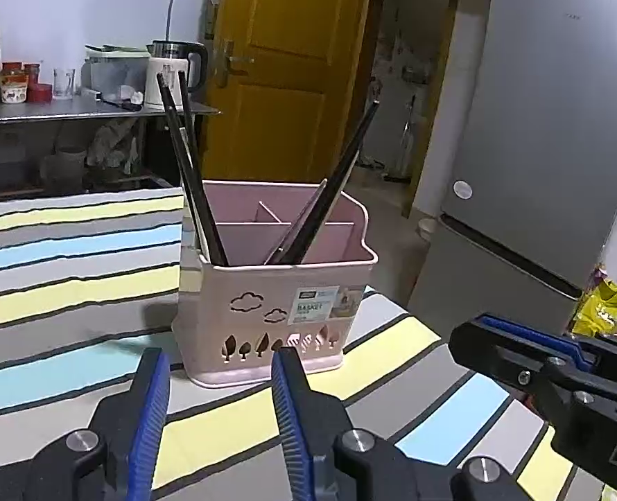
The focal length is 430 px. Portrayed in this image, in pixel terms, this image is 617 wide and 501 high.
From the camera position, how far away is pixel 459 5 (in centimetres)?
252.4

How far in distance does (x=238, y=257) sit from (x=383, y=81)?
3.761 m

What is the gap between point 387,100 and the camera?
3776 millimetres

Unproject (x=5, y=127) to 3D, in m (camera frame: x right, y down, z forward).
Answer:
(-1.050, -0.447, 1.184)

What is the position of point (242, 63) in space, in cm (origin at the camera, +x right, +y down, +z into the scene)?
(-23.5, -73.0, 153.7)

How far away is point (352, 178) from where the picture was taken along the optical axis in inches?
144.33

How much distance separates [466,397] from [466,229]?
87.0 centimetres

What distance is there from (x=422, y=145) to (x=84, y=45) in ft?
7.915

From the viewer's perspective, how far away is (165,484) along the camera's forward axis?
0.757ft

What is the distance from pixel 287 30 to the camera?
163.3cm

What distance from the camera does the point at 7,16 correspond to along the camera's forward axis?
108.7cm

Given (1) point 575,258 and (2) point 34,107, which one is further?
(2) point 34,107

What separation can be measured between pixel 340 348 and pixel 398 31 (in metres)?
3.888

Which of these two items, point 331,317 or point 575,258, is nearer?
point 331,317

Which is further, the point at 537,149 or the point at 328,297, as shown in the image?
the point at 537,149

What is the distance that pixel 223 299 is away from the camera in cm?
29.3

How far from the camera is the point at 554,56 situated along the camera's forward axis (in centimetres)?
87.8

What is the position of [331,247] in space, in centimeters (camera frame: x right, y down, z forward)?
(2.1, -0.2, 37.7)

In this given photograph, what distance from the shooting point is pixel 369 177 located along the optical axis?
376.5 cm

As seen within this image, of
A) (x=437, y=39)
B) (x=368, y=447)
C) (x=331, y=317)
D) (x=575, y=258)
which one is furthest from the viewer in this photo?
(x=437, y=39)

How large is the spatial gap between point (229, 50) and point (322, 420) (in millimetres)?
1623

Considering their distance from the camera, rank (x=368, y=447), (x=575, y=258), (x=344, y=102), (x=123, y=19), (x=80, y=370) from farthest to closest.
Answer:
(x=344, y=102), (x=123, y=19), (x=575, y=258), (x=80, y=370), (x=368, y=447)

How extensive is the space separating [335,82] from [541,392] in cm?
206.2
